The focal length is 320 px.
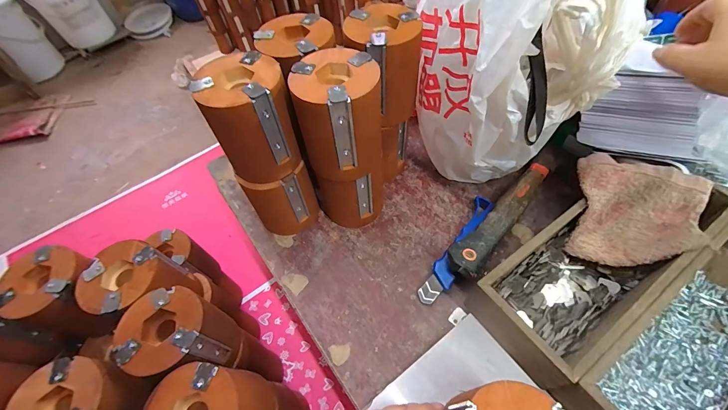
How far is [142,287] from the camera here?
1.052 ft

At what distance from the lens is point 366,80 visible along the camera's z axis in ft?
0.892

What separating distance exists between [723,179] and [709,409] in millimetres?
242

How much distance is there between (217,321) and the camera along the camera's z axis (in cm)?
33.3

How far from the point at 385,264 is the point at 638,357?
25.1cm

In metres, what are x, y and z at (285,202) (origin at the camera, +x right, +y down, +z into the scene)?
(-0.090, -0.003, 0.372)

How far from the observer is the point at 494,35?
25.4 centimetres

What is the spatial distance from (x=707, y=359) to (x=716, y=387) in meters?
0.024

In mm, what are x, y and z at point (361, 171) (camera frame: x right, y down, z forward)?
(-2, -35, 338)

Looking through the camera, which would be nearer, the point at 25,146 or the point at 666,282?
the point at 666,282

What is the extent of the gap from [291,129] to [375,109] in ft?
0.285

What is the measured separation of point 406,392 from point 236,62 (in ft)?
1.141

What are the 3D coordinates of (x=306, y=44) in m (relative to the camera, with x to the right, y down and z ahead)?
(-0.054, -0.152, 0.308)

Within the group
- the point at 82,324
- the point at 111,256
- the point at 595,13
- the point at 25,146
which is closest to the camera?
the point at 595,13

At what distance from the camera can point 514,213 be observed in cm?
38.0

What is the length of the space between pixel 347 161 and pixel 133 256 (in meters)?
0.247

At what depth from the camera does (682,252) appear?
30.3 centimetres

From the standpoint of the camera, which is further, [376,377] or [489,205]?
[489,205]

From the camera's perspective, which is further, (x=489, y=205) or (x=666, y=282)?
(x=489, y=205)

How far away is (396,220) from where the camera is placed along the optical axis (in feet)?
1.396

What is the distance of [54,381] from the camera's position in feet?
0.921

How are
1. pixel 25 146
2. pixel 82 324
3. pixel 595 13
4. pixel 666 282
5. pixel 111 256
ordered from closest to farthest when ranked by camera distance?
pixel 595 13, pixel 666 282, pixel 111 256, pixel 82 324, pixel 25 146

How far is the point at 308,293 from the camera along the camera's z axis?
0.379 m
